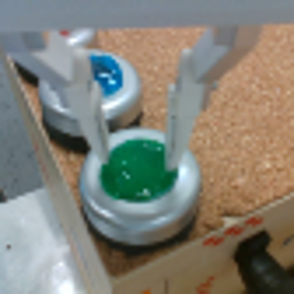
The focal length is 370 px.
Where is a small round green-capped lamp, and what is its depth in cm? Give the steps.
Location: (134, 197)
Edge pixels: (82, 187), (197, 187)
Size in pixels = 197 - 82 = 115 px
Real size: about 6.1 cm
Depth = focal length * real size / size in pixels = 370 * 6.1 / 115 = 19.6 cm
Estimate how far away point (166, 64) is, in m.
0.308
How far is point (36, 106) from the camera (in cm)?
27.4
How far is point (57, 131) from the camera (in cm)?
24.4
